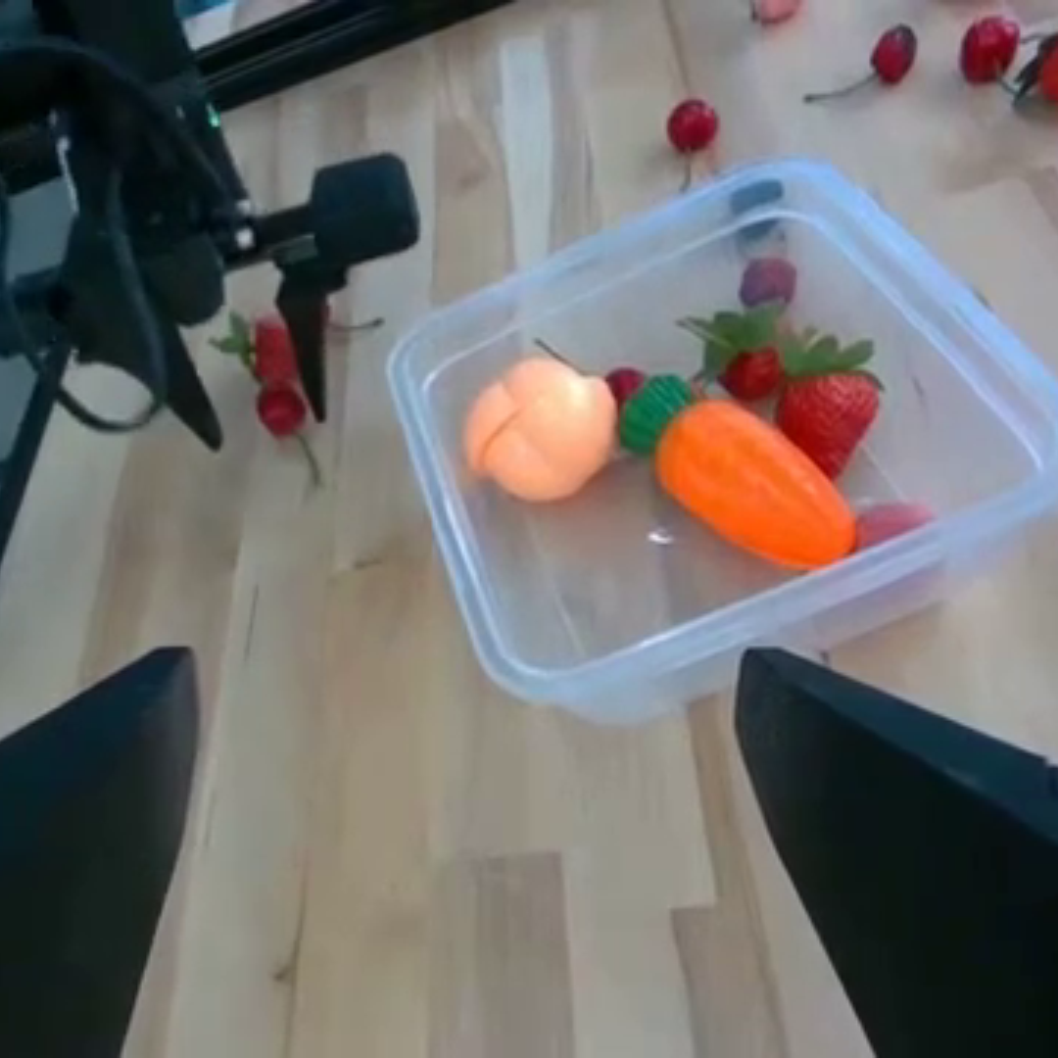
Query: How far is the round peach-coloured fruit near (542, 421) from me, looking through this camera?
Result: 33.6 centimeters, roughly.
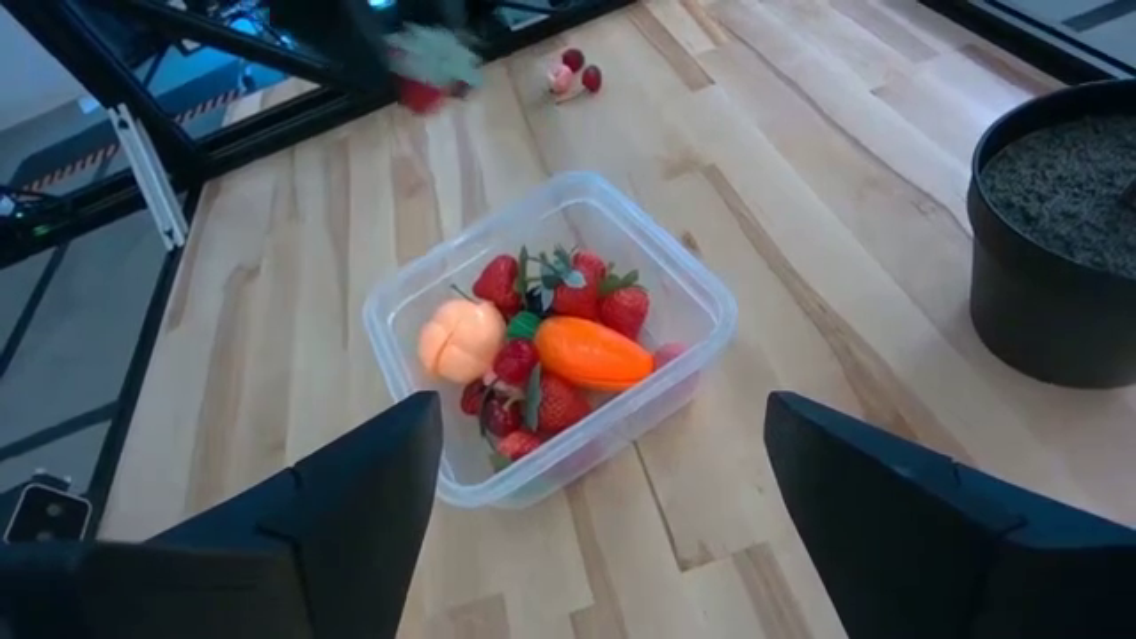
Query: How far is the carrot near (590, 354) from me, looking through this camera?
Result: 31.8 centimeters, roughly.
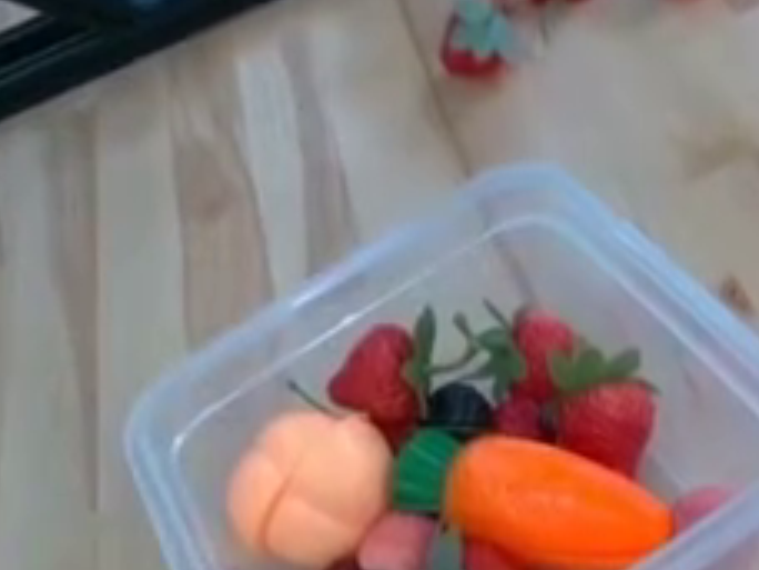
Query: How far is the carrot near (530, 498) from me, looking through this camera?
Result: 32.0 centimeters, roughly.
